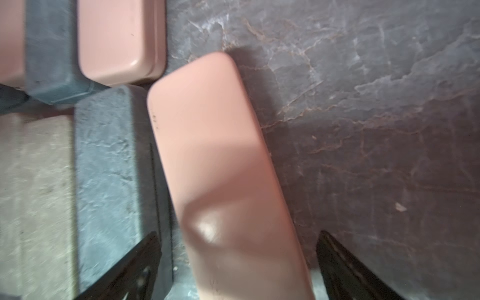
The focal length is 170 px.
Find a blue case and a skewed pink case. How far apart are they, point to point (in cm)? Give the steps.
Blue case: at (111, 168), depth ≈ 12.4 cm
Skewed pink case: at (213, 145), depth ≈ 10.9 cm
Difference across the image ≈ 7.9 cm
Depth difference = 12.4 - 10.9 = 1.5 cm
Total distance = √(difference across the image² + depth difference²) = √(7.9² + 1.5²) = 8.0 cm
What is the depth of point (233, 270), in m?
0.100
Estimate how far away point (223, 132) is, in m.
0.107
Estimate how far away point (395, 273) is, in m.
0.103
